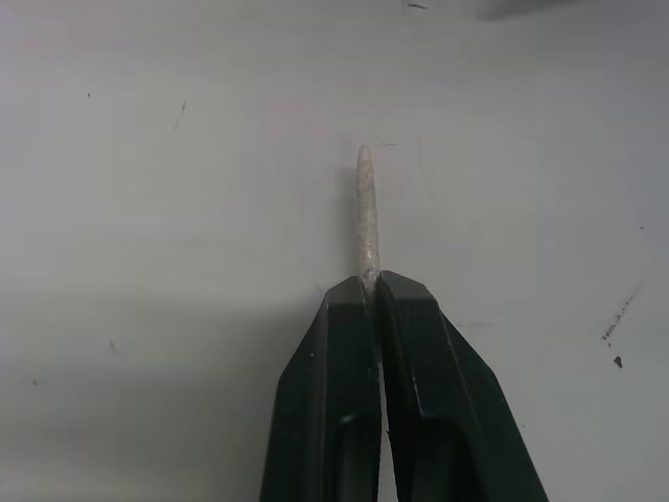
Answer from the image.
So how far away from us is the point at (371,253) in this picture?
Around 0.099 m.

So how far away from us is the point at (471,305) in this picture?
Around 0.105 m.

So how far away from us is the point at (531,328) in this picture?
Around 0.105 m.

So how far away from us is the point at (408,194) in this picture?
Around 0.115 m.

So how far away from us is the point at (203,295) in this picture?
Around 0.103 m.

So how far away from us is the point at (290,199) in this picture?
Around 0.113 m.

